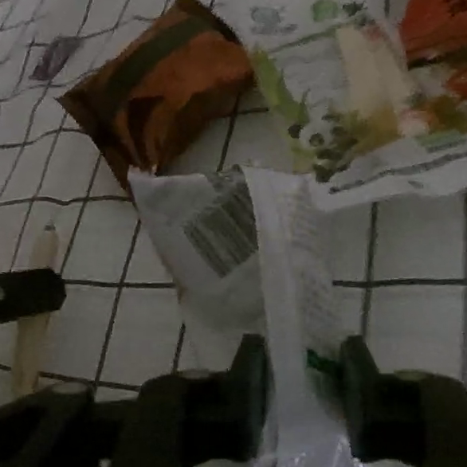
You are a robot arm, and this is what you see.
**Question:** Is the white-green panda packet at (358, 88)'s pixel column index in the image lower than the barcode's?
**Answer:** No.

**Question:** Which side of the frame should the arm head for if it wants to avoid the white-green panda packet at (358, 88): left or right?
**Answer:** Left.

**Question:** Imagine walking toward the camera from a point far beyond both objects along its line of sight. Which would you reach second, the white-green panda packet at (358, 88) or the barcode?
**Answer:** The barcode.

